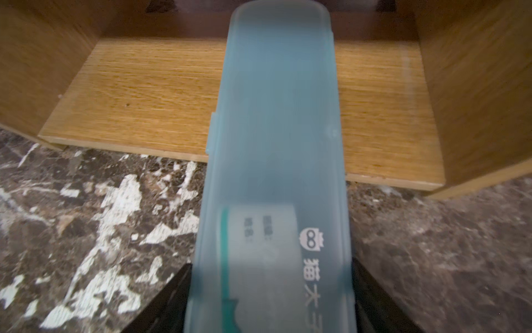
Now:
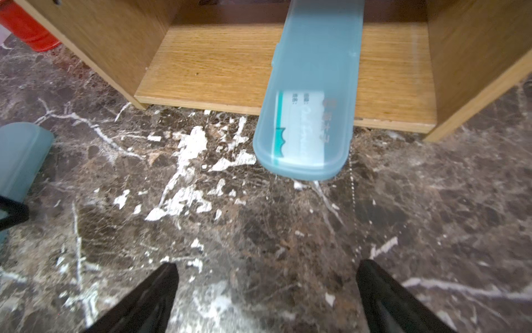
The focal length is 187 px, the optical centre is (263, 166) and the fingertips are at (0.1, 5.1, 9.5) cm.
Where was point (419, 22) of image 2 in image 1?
[409, 42]
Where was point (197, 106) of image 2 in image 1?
[127, 150]
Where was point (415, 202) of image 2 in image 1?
[421, 291]
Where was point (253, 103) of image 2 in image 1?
[200, 149]
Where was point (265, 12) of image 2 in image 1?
[222, 24]
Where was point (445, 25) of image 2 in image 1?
[447, 48]
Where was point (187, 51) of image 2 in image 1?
[117, 72]
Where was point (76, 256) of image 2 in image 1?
out of view
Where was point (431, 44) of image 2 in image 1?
[426, 70]
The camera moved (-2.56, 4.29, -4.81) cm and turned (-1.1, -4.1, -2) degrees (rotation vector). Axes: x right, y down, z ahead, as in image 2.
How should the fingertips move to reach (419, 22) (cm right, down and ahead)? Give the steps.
Same point in image 1: (409, 42)
Lens distortion: small
Without the rotation = (409, 42) rotated by (1.1, 4.1, 2) degrees = (439, 34)
Shift in x = 439 - 419 = 20 px
Pixels from centre = 439 - 263 = 176 px
Depth = (focal length × move right - pixels from centre × move ahead) / shift = (187 × (-2.56) - 176 × (-4.81)) / 20 = (-478.72 - (-846.56)) / 20 = 367.84 / 20 = 18.4 cm
Right of the camera ≈ 15.4 cm
Down from the camera ≈ -13.3 cm
Offset = (right, down, depth) - fingertips = (15.4, -13.3, 18.4) - (0.1, 5.1, 9.5) = (15.3, -18.4, 8.9) cm
Between the fingers? no
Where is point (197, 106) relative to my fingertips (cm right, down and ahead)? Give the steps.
Same point in image 1: (127, 150)
Lens distortion: small
Without the rotation = (127, 150) rotated by (1.1, 4.1, 2) degrees = (147, 143)
Shift in x = 147 - 197 = -50 px
Pixels from centre = 147 - 263 = -116 px
Depth = (focal length × move right - pixels from centre × move ahead) / shift = (187 × (-2.56) - (-116) × (-4.81)) / (-50) = (-478.72 - 557.96) / (-50) = -1036.68 / (-50) = 20.7 cm
Right of the camera ≈ -7.4 cm
Down from the camera ≈ -6.2 cm
Offset = (right, down, depth) - fingertips = (-7.4, -6.2, 20.7) - (0.1, 5.1, 9.5) = (-7.5, -11.3, 11.2) cm
Between the fingers? no
